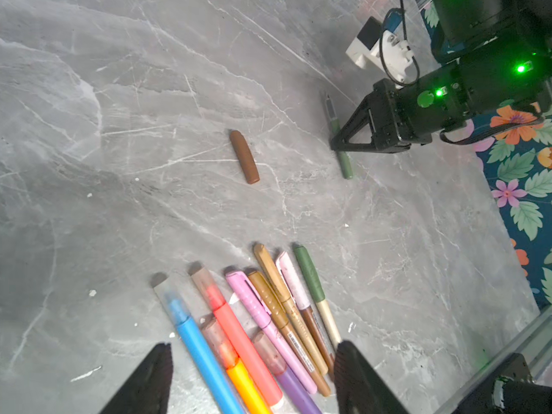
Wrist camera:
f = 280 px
1. what is the distance from camera to the point at (394, 288) minus the distance to the point at (164, 281)
A rough figure will do.
159 millimeters
2. Kindly provide the distance between the point at (394, 288) and the point at (280, 339). A rough figure will do.
195 millimeters
3. Does the point at (393, 160) fall at a range of less than 300 millimeters from the camera?
no
4. Give me the depth of the point at (518, 9). A rough figure will do.
228 millimeters
5. How far is the point at (3, 117) from where the picture was taken? A rough figure will do.
205 millimeters
6. Camera-to-point at (127, 126) range? A rough figure will do.
256 millimeters
7. Not the pixel distance, the real one: how far is the point at (518, 9) from the point at (3, 117)? A rough figure will do.
408 millimeters
